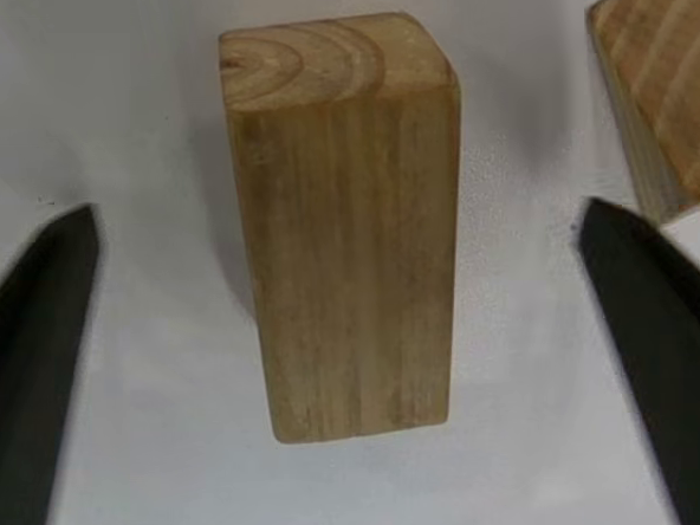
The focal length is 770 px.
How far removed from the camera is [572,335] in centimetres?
16.3

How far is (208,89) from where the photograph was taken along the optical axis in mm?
119

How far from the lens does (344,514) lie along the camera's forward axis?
0.19m

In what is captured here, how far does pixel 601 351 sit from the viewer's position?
16.7 cm

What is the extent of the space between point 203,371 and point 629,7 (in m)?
0.10

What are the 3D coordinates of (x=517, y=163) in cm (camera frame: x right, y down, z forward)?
(2.9, -1.7, 13.6)

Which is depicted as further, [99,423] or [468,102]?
[99,423]

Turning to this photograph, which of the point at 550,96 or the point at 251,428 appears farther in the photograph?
the point at 251,428

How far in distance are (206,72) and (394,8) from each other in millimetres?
30

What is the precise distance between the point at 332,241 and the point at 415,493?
0.10 m

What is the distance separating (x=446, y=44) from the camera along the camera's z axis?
12.1cm

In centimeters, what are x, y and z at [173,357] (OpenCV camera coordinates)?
(-3.5, 1.9, 15.0)

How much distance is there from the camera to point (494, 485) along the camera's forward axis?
189mm

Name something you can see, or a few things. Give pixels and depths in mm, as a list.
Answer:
- arched block (341, 276): 104 mm

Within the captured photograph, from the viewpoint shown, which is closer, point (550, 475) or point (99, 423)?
point (99, 423)

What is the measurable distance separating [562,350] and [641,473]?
0.172ft

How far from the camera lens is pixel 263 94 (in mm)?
92

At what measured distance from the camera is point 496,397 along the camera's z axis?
171 mm
